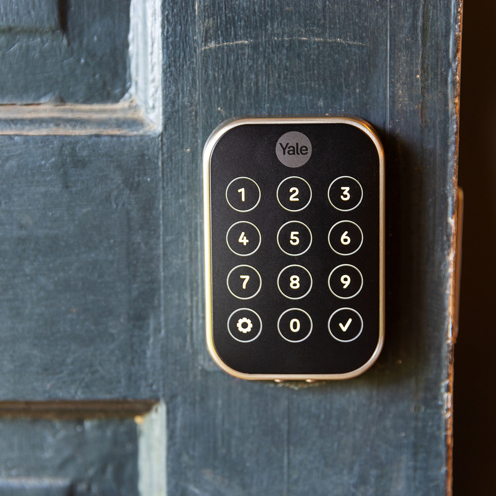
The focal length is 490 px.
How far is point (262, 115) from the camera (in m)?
0.172
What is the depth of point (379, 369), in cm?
17.5
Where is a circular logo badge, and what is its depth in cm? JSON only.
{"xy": [293, 149], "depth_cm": 16.9}
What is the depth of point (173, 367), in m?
0.177
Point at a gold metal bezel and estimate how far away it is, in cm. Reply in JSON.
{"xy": [206, 238], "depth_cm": 17.1}
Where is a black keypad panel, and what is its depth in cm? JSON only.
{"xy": [295, 248], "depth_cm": 16.9}
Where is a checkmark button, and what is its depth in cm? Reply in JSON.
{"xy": [345, 325], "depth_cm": 16.9}
